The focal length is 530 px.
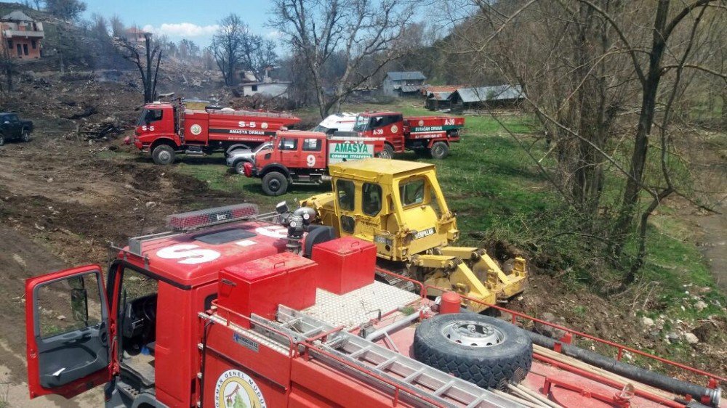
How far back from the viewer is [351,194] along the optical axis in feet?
29.8

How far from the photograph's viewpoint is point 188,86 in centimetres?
6600

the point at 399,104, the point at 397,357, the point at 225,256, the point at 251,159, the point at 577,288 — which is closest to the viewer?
the point at 397,357

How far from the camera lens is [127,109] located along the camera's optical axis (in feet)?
130

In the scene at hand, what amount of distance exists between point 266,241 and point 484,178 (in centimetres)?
1741

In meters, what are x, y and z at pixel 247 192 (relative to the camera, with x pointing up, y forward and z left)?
(0.39, 18.58, 4.05)

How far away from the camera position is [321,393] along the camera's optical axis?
3.51 metres

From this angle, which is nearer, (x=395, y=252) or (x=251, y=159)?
(x=395, y=252)

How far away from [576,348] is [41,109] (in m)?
40.6

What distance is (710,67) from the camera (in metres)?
10.4

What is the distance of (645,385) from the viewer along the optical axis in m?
3.88

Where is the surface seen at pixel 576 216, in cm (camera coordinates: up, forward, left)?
(-28, 1173, -469)

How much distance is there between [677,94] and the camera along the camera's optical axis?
10.9 m

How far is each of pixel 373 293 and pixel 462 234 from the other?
29.1 feet

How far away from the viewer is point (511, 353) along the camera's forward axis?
3473mm

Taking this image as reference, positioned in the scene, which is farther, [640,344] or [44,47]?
[44,47]

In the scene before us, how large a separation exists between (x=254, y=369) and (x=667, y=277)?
1050 cm

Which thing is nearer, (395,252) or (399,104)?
(395,252)

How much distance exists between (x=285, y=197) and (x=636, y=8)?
457 inches

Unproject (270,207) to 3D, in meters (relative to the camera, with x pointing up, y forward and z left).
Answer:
(-0.10, 16.69, 2.91)

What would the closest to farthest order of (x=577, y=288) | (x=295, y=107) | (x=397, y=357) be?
(x=397, y=357) → (x=577, y=288) → (x=295, y=107)

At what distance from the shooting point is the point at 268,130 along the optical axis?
23719 mm

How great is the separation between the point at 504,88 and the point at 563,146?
2.91m
